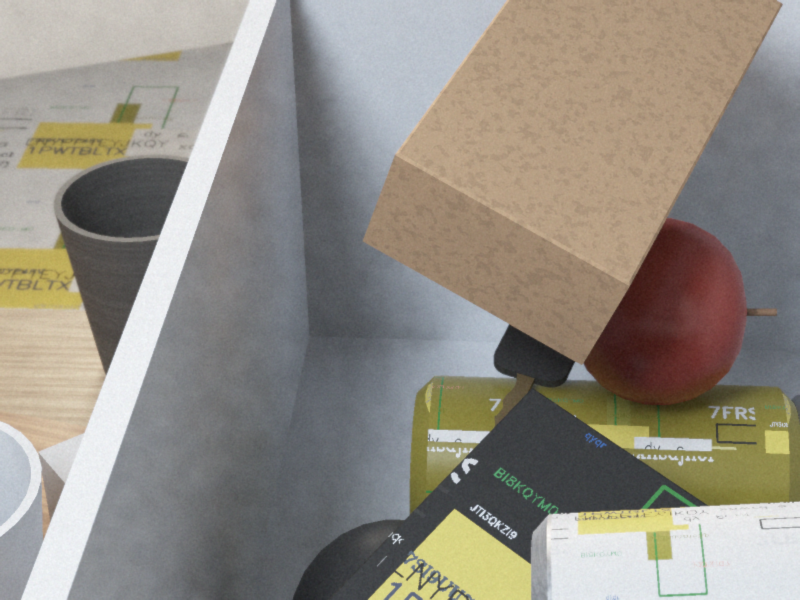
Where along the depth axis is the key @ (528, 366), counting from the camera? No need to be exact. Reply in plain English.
Somewhere near 0.58 m.

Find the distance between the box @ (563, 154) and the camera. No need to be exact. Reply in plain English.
Somewhere near 0.50 m.

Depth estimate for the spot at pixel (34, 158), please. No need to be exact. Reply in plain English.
Approximately 2.71 m.

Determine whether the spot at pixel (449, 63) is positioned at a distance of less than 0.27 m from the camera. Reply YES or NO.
NO

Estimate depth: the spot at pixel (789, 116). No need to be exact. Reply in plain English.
0.65 m or so.

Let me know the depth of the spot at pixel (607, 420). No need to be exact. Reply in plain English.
Around 0.57 m.

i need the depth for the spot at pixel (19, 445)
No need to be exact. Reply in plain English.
0.52 m.

